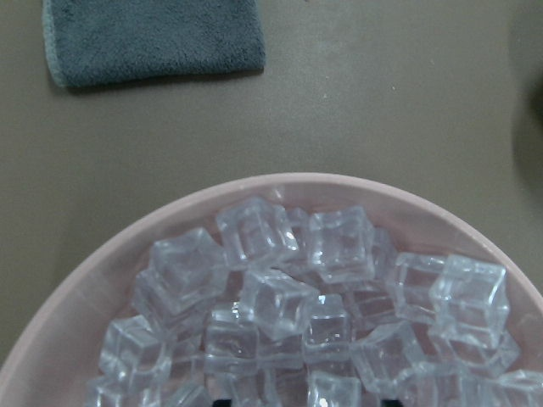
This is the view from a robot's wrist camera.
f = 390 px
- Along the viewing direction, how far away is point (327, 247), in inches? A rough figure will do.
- 6 inches
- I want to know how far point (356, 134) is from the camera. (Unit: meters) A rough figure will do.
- 0.25 meters
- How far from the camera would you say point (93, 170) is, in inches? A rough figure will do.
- 9 inches
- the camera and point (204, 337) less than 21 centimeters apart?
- yes
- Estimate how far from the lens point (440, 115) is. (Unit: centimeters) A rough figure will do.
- 26 centimeters
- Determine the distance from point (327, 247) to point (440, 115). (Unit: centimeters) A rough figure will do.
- 15 centimeters
